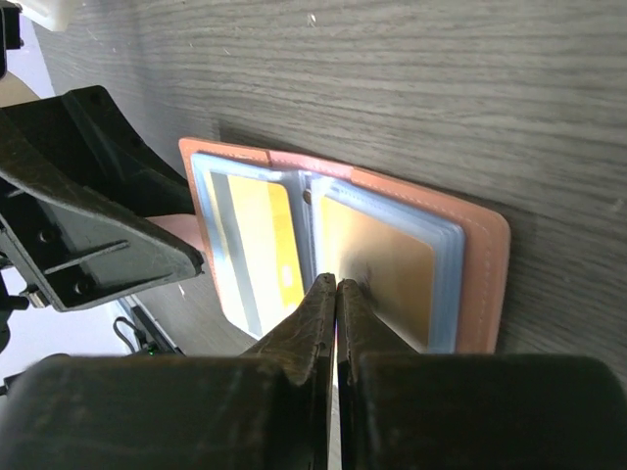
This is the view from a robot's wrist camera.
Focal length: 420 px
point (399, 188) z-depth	0.124 meters
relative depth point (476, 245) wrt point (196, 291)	-0.228 meters
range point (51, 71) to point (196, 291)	0.356 meters
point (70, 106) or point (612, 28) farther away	Point (70, 106)
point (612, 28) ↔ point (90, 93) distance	0.245 meters
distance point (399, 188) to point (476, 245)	0.030 meters
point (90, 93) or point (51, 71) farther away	Point (51, 71)
